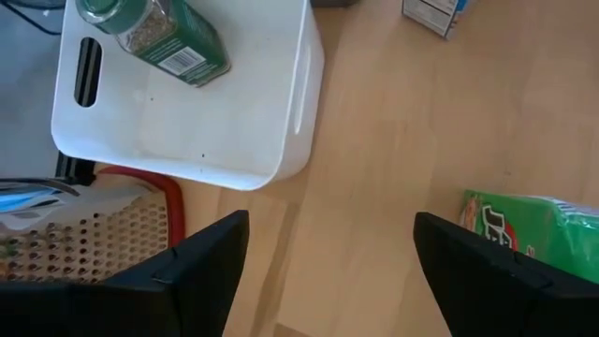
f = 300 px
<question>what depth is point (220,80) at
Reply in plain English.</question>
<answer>28 cm from the camera.</answer>
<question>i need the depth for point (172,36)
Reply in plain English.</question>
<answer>Somewhere near 21 cm.</answer>
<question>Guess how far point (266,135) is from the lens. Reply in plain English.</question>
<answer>Around 27 cm.</answer>
